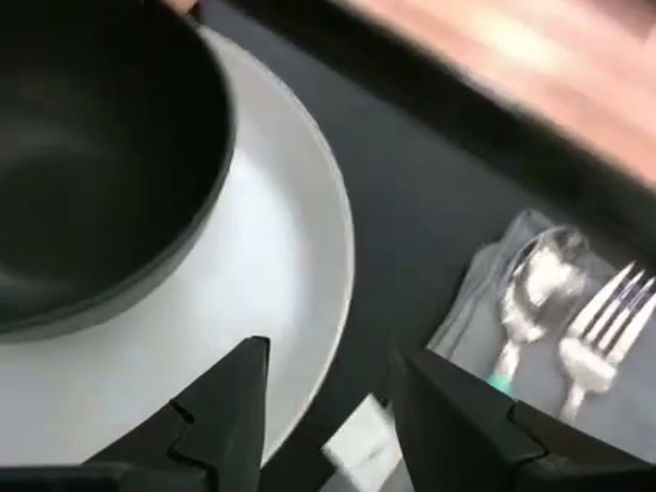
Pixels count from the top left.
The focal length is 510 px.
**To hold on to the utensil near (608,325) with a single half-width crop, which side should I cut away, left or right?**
Left

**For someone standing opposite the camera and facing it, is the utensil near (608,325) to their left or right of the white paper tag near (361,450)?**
Left

